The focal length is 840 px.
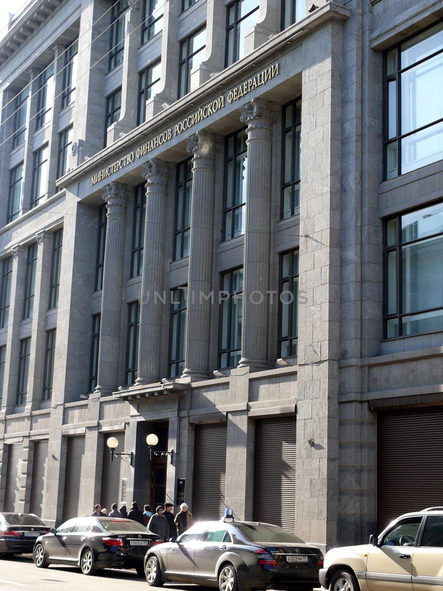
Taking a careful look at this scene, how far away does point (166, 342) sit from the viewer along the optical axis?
33.9 meters

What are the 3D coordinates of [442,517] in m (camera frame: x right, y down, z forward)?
(3.65, 3.65, 13.77)

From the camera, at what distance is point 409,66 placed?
79.9 feet

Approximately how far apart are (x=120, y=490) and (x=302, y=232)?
14.6 meters

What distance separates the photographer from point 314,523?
2302 cm

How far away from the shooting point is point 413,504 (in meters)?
21.6

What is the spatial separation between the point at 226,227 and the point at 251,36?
698 cm

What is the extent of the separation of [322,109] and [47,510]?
77.3 feet

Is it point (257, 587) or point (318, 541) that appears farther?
point (318, 541)

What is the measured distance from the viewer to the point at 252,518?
86.7 ft

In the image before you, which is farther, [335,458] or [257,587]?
[335,458]

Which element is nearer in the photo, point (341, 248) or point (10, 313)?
point (341, 248)

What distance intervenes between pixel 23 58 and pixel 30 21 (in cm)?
281

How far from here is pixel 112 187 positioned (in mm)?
38438

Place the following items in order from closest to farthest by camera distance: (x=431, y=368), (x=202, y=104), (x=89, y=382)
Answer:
(x=431, y=368) → (x=202, y=104) → (x=89, y=382)

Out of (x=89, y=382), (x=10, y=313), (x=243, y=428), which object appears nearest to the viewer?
(x=243, y=428)

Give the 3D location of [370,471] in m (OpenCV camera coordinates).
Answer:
(4.02, 4.77, 22.61)

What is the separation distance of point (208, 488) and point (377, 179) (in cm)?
1220

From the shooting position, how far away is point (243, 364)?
27672mm

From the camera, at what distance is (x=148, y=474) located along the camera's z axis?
33.1 metres

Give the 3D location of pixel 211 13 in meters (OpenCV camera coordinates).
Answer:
(-0.39, -11.37, 33.66)

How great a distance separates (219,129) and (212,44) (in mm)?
3801

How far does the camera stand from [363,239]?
24.0 m
